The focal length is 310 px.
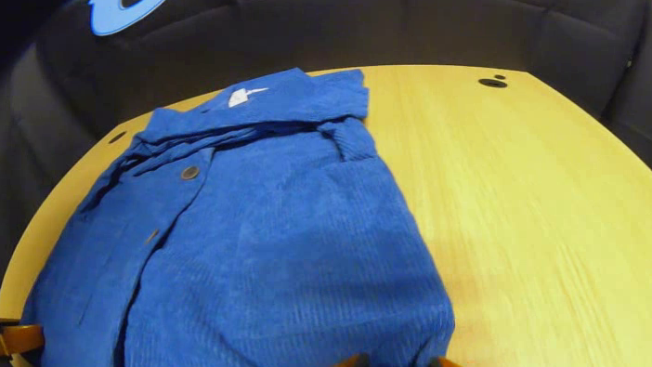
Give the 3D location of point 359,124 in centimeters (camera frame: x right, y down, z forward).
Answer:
(3.5, -7.7, 33.1)

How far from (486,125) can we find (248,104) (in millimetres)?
378

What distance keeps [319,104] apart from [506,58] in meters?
0.471

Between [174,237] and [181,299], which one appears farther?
[174,237]

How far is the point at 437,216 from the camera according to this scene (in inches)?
8.25

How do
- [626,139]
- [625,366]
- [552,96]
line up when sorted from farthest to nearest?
[626,139]
[552,96]
[625,366]

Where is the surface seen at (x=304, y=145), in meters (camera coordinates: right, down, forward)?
(-0.025, -0.047, 0.323)

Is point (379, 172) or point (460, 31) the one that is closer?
point (379, 172)

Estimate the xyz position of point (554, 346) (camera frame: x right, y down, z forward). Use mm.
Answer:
(126, 99, 105)

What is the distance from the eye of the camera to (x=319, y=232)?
0.674 feet

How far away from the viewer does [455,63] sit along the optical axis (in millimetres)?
585

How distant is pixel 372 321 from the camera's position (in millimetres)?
140

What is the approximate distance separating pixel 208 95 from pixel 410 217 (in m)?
0.659

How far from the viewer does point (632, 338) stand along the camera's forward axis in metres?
0.084

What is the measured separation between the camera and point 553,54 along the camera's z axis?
49.0 cm

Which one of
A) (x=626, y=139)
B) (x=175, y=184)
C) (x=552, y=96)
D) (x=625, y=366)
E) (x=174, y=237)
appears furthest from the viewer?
(x=626, y=139)

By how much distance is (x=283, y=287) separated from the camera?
173 millimetres

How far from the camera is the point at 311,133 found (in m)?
0.344

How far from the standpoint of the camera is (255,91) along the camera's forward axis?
21.97 inches

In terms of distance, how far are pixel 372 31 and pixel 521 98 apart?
0.337m

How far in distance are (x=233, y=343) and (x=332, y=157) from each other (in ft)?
0.673

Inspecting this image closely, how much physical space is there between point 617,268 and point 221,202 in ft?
1.110
